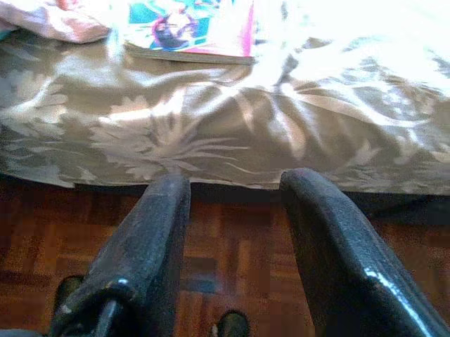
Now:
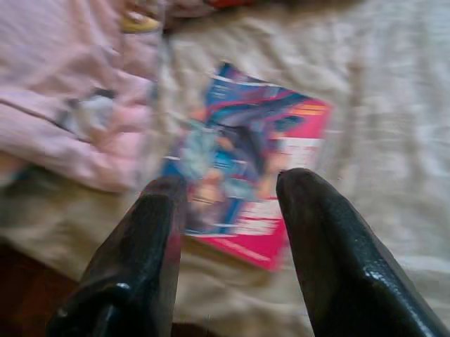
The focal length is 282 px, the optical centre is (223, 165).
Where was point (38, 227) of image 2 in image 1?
[34, 97]
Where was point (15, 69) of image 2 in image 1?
out of view
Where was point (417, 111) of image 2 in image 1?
out of view
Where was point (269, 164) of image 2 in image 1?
out of view
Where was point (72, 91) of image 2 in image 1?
out of view
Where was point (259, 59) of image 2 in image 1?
out of view
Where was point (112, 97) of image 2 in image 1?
out of view
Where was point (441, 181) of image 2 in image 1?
out of view
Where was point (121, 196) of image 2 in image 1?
[102, 42]
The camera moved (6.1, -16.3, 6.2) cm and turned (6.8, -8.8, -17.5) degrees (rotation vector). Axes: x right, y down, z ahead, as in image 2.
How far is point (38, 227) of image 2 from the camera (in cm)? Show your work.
Same point in image 1: (34, 97)
Lens distortion: small
Without the rotation = (34, 97) rotated by (-6.8, 8.8, 17.5) degrees = (116, 93)
Disparity in y = 93 − 227 = -134 px
Pixels from centre = 93 − 165 = -72 px
Depth = (focal length × move down − pixels from centre × move ahead) / disparity = (282 × (-16.3) − (-72) × 6.2) / (-134) = (-4596.6 − (-446.4)) / (-134) = -4150.2 / (-134) = 31.0 cm
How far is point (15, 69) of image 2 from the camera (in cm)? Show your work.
Same point in image 1: out of view, so can't triangulate
Estimated depth ≈ 28.4 cm
